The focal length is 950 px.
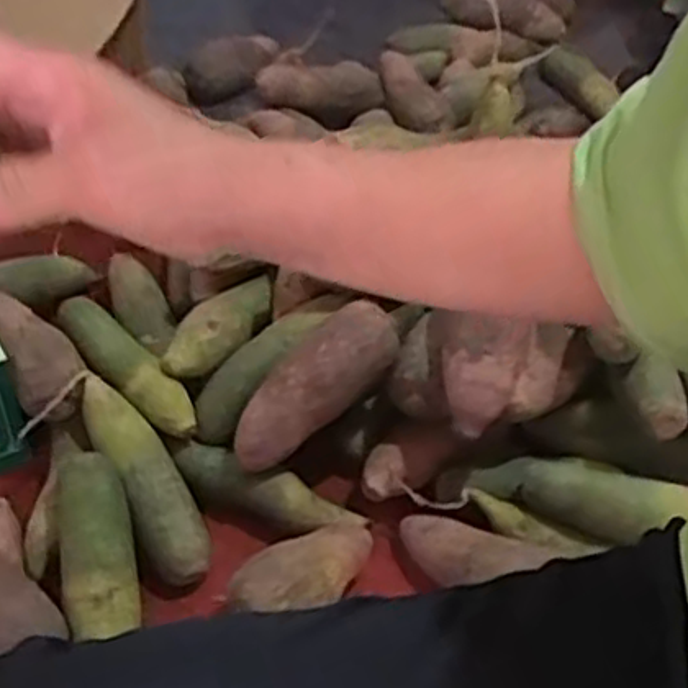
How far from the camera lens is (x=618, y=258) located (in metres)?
0.38

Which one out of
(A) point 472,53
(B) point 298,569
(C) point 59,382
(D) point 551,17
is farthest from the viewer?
(D) point 551,17

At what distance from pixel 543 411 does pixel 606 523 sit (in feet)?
0.41

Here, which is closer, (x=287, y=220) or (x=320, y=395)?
(x=287, y=220)

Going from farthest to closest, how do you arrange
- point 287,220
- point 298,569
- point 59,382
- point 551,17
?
point 551,17 > point 59,382 > point 298,569 > point 287,220

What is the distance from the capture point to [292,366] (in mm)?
808

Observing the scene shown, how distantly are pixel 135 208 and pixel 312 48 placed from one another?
96.4 cm

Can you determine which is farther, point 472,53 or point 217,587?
point 472,53

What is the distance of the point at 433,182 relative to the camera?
39.8 centimetres

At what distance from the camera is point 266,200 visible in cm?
36.6

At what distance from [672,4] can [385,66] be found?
0.52m

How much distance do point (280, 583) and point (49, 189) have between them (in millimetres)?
465

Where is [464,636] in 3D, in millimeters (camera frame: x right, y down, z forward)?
(42, 103, 330)

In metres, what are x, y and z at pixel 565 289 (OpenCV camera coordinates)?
(0.098, -0.024, 0.423)

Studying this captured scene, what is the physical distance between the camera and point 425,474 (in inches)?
34.10

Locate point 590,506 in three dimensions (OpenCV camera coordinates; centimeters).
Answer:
(20.1, 13.4, 77.5)

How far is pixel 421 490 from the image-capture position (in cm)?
87.2

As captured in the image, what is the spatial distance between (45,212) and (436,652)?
207 mm

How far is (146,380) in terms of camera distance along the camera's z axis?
2.773 feet

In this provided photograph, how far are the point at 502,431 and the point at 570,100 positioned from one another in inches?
28.60

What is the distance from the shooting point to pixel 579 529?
0.79 metres

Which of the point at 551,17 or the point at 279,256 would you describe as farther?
the point at 551,17

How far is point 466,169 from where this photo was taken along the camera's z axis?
0.40m
